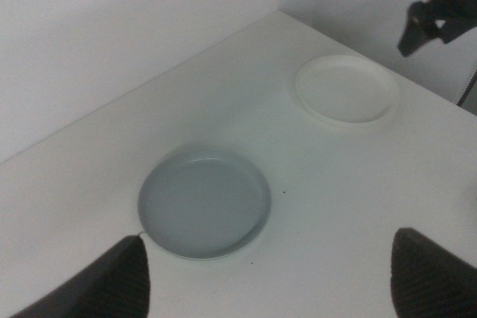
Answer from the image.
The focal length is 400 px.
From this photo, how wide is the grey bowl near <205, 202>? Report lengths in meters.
0.185 metres
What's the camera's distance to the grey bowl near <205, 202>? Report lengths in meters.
0.591 metres
